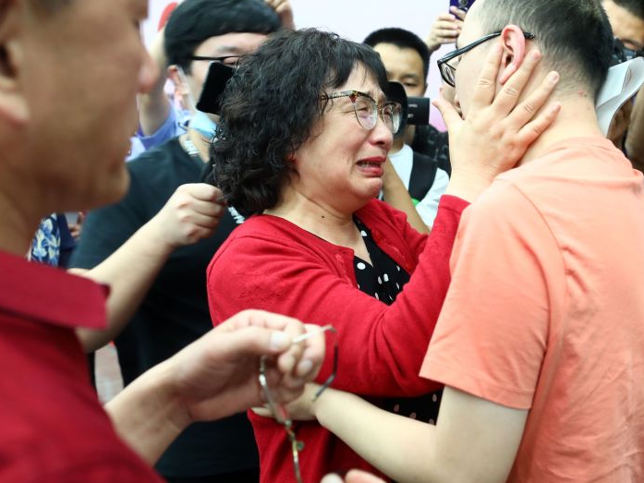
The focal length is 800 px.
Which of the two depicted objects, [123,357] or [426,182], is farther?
[426,182]

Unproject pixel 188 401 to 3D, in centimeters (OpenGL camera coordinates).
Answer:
(-16, -19, -96)

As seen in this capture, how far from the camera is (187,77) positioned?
7.02ft

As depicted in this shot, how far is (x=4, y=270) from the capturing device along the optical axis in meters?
0.59

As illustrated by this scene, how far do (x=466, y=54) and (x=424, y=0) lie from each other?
271cm

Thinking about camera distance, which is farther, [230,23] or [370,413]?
[230,23]

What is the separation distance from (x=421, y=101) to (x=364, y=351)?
5.23 feet

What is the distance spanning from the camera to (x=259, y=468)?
1894 mm

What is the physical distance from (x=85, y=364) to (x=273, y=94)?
1.02 m

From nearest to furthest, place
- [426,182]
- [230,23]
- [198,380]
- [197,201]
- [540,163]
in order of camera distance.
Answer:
[198,380] → [540,163] → [197,201] → [230,23] → [426,182]

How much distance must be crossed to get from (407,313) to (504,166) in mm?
283

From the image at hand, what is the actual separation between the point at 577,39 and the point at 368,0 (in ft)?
9.87

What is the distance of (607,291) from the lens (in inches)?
44.2

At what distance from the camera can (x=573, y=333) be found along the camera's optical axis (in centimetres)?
112

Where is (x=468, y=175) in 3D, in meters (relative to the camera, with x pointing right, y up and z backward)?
(0.24, 0.11, -1.30)

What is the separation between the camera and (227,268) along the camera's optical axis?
143 centimetres

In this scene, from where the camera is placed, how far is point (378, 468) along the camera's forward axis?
1.28m

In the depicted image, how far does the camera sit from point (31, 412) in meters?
0.52

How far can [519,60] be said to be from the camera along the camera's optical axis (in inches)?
49.1

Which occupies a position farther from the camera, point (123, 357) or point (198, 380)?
point (123, 357)

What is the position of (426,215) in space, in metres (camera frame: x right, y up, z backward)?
(0.34, 0.08, -2.61)

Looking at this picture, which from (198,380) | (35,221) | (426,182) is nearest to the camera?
(35,221)

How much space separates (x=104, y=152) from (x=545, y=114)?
0.78m
